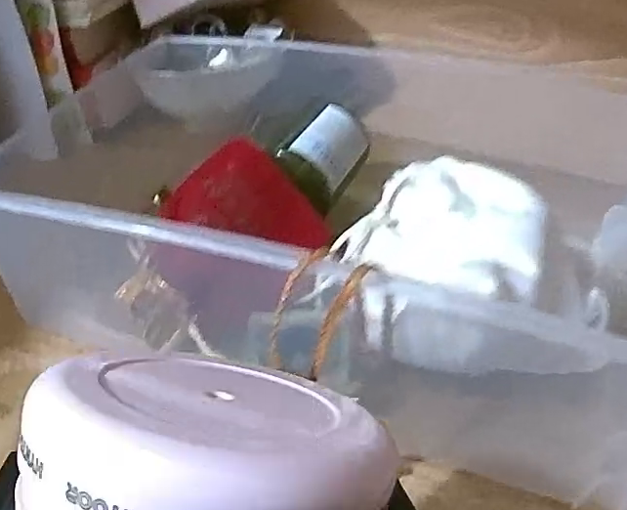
How much distance lies between the spot at (607, 356) and the spot at (142, 288), point to point? (in centimetres) No need to be exact. Say it as you would aloud.
Fourteen centimetres
How much distance lies between the spot at (343, 504) and the spot at (65, 467), point to point? (in centimetres) No need to be exact. Say it as you would aloud.
Four centimetres
How much distance lies between the spot at (573, 437) and the spot at (395, 388), point to point? (in centimetres) No need to be exact. Say it as you would aloud.
Five centimetres
